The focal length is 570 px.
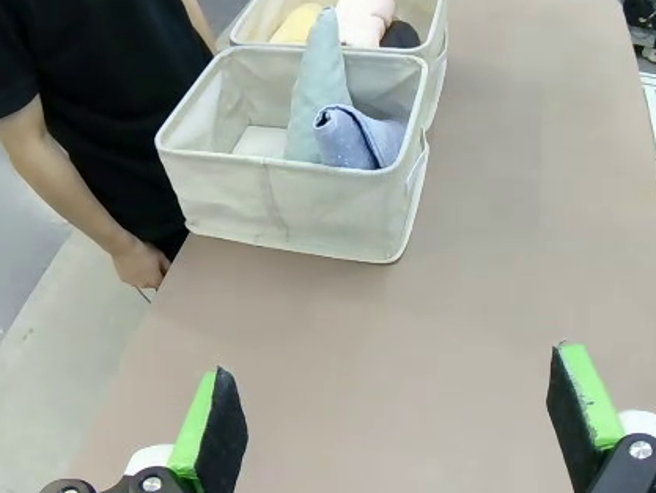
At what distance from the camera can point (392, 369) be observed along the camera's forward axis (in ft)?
1.859

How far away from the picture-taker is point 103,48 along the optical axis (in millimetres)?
688

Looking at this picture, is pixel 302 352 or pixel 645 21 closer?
pixel 302 352

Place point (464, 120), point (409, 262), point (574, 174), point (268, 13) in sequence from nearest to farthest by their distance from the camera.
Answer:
point (409, 262)
point (574, 174)
point (464, 120)
point (268, 13)

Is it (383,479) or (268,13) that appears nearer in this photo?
(383,479)

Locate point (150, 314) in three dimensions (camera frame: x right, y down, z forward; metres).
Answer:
(-0.205, 0.080, 0.636)

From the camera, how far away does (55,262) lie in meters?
1.895

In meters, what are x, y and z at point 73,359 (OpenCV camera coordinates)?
(-0.788, 0.359, 1.628)

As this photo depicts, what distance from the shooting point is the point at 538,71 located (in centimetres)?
84.7

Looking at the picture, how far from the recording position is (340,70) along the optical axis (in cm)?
65.9

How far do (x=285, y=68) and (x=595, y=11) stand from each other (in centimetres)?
65.6

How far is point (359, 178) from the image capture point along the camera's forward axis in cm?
55.0

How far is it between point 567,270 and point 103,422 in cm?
53.9

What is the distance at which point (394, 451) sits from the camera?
512 millimetres

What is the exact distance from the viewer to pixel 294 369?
578 mm

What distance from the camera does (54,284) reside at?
1.831 metres

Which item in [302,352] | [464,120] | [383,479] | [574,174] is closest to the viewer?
[383,479]

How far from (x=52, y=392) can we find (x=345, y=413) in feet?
4.446

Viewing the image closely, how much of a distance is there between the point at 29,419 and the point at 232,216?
4.236 feet

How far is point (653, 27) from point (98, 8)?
2.484 m

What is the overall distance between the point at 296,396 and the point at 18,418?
1.364 metres

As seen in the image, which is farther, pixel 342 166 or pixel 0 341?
pixel 0 341

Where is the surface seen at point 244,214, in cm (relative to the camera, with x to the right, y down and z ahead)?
(-9.5, -3.6, 64.6)
